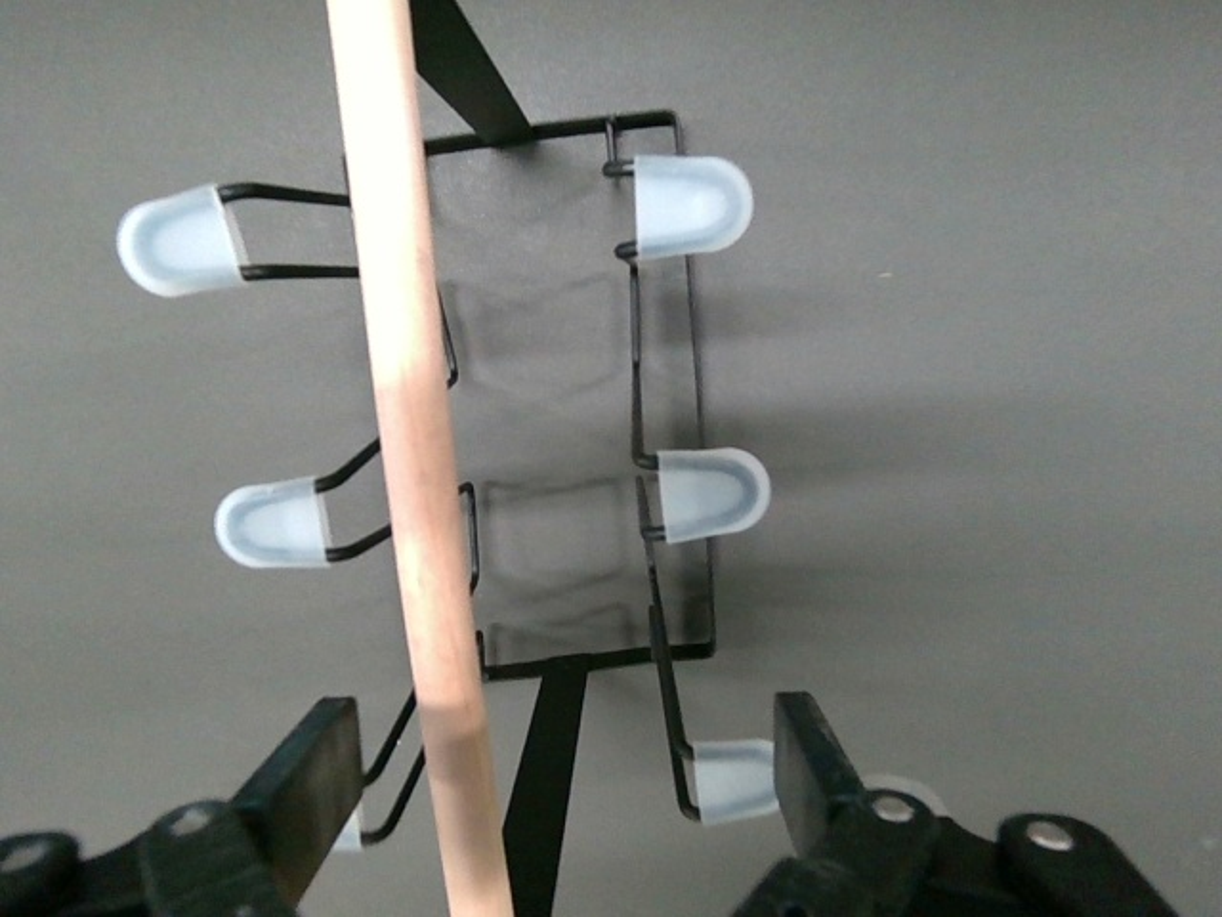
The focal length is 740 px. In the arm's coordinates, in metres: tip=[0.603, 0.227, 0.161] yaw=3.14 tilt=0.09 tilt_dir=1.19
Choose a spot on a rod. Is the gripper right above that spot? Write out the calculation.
Rod: pixel (411, 383)
Spot straight below the gripper: (606, 541)
Error right in the image ≈ -0.025 m
Error up in the image ≈ 0.082 m
Image right, in the arm's axes = (cos(yaw), sin(yaw)) = (cos(3.14), sin(3.14)) = (-1.000, 0.002)
Image up, in the arm's axes = (-sin(yaw), cos(yaw)) = (-0.002, -1.000)
Move = error right · image right + error up · image up = -0.025 · (-1.000, 0.002) + 0.082 · (-0.002, -1.000) = (0.025, -0.082) m
Goal = tip + move = (0.603, 0.227) + (0.025, -0.082) = (0.628, 0.145) m
Distance to move = √(0.025² + (-0.082)²) = 0.086 m
Lined up (within 0.02 m)? 0.086 ≥ 0.02, so no
